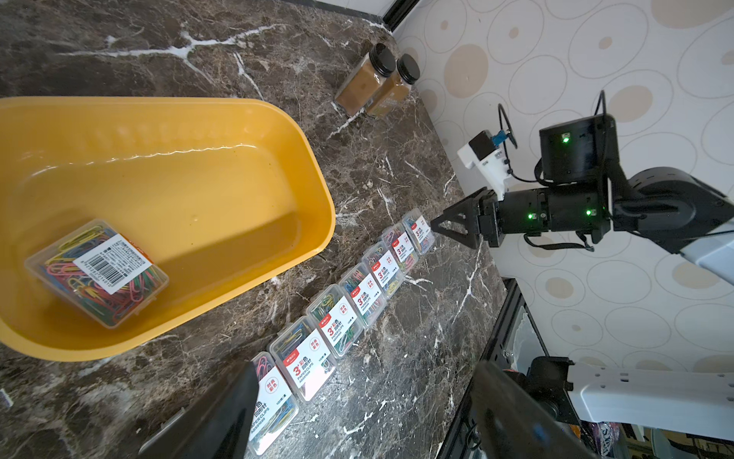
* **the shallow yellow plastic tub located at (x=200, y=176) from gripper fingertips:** 27 cm
